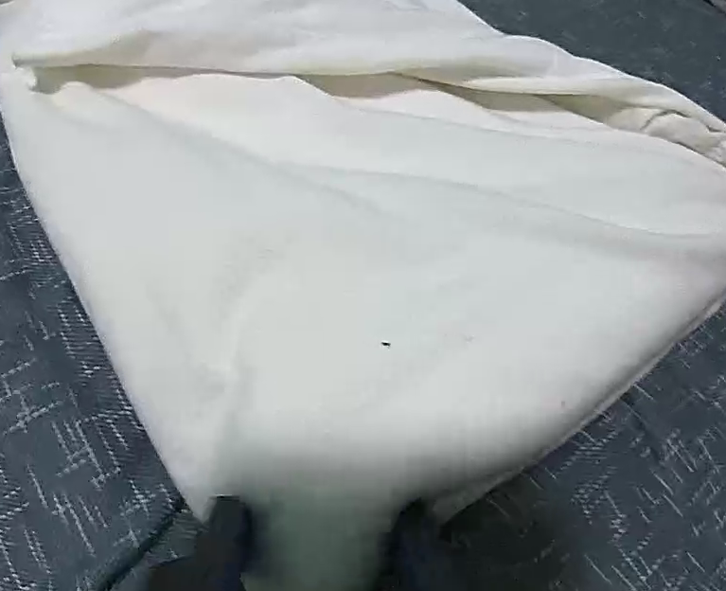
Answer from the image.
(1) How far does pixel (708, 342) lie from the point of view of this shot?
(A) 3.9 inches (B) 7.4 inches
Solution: B
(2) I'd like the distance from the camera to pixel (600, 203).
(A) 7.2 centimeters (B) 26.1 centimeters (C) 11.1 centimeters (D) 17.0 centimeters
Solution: D
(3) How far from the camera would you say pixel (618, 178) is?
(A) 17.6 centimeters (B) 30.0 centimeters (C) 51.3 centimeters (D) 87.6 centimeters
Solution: A
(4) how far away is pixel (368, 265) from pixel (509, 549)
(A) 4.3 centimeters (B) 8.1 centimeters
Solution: B
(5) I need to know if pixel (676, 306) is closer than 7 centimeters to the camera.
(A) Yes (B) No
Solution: B
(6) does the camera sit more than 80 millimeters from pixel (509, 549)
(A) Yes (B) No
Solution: A
